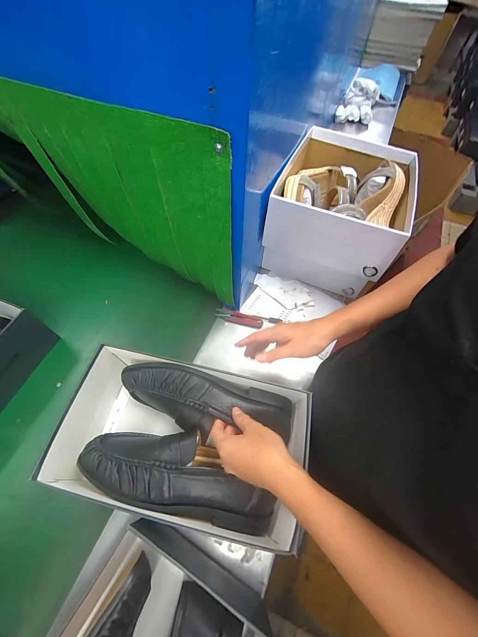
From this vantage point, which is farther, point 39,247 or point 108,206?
point 39,247

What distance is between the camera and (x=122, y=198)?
0.45 meters

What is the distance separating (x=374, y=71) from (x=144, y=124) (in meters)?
1.42

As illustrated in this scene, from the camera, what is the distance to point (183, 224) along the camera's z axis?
43.2 cm

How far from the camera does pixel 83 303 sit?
0.63 meters

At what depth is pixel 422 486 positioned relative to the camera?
0.23 m

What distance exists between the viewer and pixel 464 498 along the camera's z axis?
0.19 metres

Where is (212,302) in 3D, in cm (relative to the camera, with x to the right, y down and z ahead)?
(-5.8, -3.7, 60.8)

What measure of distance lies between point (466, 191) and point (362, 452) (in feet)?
7.38

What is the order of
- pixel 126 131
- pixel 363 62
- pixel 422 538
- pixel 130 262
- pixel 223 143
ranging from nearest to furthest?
pixel 422 538 → pixel 223 143 → pixel 126 131 → pixel 130 262 → pixel 363 62

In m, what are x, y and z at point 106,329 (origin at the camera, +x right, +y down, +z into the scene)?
(-0.291, 0.024, 0.599)

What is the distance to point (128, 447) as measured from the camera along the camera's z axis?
1.281 feet

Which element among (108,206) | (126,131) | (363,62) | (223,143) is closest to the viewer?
(223,143)

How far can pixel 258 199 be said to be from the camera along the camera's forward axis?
46.4cm

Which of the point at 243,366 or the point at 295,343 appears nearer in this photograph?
the point at 295,343

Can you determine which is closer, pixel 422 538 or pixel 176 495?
pixel 422 538

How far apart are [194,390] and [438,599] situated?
324 millimetres

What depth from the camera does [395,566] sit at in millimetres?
243

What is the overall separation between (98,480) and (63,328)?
1.196 ft

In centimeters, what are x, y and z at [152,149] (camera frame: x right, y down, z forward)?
(-11.0, -21.4, 34.5)

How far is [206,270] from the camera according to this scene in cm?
50.3

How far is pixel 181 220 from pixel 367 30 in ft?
4.61

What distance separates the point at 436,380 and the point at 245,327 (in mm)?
391
